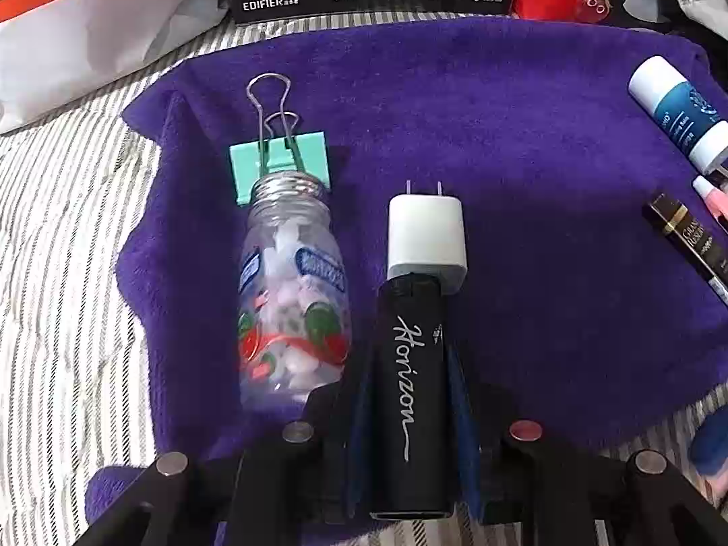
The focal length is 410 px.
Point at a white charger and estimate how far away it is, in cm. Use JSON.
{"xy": [424, 224], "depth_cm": 14.5}
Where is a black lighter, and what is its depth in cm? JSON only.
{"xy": [409, 334], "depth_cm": 11.9}
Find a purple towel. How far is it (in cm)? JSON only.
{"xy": [578, 309], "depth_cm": 16.0}
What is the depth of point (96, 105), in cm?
21.3
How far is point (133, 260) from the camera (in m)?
0.124
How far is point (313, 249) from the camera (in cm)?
13.1
